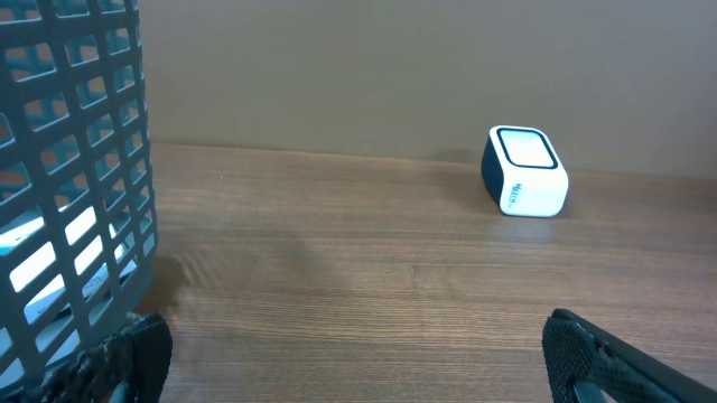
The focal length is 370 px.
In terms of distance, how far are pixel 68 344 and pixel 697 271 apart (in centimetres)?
60.4

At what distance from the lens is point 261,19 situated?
0.526 metres

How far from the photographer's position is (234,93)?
58.3 cm

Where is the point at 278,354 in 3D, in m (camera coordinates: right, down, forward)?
(-0.064, 0.120, 0.286)

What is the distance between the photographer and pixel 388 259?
39.8cm

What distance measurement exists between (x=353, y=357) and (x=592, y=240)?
0.354 meters

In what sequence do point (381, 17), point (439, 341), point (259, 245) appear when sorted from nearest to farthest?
point (439, 341), point (259, 245), point (381, 17)

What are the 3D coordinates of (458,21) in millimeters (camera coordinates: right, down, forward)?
(144, -262, 525)

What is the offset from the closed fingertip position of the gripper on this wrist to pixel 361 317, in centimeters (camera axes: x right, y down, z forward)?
(0.3, 6.9, 22.9)

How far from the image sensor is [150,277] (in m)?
0.328

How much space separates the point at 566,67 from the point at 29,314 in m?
0.672

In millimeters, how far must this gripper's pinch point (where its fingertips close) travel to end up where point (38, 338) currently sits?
200

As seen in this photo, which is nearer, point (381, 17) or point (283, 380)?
point (283, 380)

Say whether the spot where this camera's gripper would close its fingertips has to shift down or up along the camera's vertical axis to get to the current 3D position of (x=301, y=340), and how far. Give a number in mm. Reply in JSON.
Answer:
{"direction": "down", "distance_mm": 80}

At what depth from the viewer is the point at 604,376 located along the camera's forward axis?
7.0 centimetres

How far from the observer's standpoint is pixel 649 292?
38.0 cm

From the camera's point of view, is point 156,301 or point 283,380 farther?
point 156,301

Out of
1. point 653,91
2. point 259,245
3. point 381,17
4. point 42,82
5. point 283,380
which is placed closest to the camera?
point 42,82

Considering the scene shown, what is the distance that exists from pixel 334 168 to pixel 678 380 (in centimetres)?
53.6

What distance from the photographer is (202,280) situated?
1.142 ft

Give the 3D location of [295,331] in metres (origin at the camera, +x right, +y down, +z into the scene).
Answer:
(-0.054, 0.109, 0.305)

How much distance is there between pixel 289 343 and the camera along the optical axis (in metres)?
0.296

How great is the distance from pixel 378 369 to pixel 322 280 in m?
0.109

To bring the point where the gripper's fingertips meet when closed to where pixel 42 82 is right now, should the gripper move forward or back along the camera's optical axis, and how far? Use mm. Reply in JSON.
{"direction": "forward", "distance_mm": 74}

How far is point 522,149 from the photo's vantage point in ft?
1.654

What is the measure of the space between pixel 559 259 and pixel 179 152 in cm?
57.3

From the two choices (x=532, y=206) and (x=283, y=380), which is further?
(x=532, y=206)
